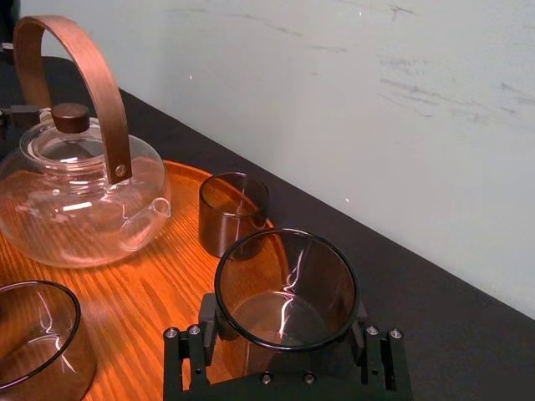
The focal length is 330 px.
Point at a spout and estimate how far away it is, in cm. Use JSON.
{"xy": [144, 225], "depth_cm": 26.4}
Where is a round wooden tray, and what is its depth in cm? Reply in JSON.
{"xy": [144, 294], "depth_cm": 27.5}
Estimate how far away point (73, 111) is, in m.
0.26
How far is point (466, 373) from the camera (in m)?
0.26
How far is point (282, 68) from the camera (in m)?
0.40
